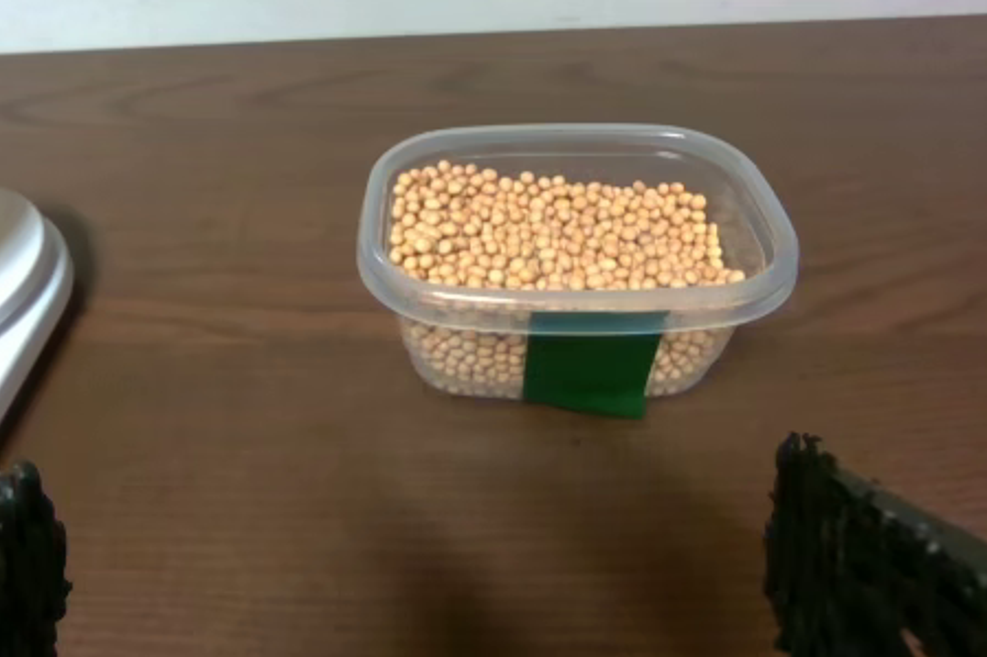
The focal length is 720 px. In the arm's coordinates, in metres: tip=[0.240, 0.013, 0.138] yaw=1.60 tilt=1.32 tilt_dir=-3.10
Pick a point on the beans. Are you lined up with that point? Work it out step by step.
Beans: at (557, 229)
Where the gripper would land if it went straight down: below the picture
Error right in the picture ≈ 0.061 m
Error up in the picture ≈ 0.193 m
Picture right, in the arm's axes = (cos(yaw), sin(yaw)) = (cos(1.60), sin(1.60)) = (-0.029, 1.000)
Picture up, in the arm's axes = (-sin(yaw), cos(yaw)) = (-1.000, -0.029)
Move = error right × picture right + error up × picture up = 0.061 × (-0.029, 1.000) + 0.193 × (-1.000, -0.029) = (-0.195, 0.055) m
Goal = tip + move = (0.240, 0.013) + (-0.195, 0.055) = (0.045, 0.068) m
Length of the move = √((-0.195)² + 0.055²) = 0.203 m
Lined up (within 0.02 m)? 0.203 ≥ 0.02, so no
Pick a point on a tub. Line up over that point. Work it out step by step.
Tub: at (458, 348)
Where the gripper would land if it went straight down: below the picture
Error right in the picture ≈ 0.016 m
Error up in the picture ≈ 0.144 m
Picture right, in the arm's axes = (cos(yaw), sin(yaw)) = (cos(1.60), sin(1.60)) = (-0.029, 1.000)
Picture up, in the arm's axes = (-sin(yaw), cos(yaw)) = (-1.000, -0.029)
Move = error right × picture right + error up × picture up = 0.016 × (-0.029, 1.000) + 0.144 × (-1.000, -0.029) = (-0.144, 0.012) m
Goal = tip + move = (0.240, 0.013) + (-0.144, 0.012) = (0.096, 0.025) m
Length of the move = √((-0.144)² + 0.012²) = 0.144 m
Already lined up (within 0.02 m)? 0.144 ≥ 0.02, so no
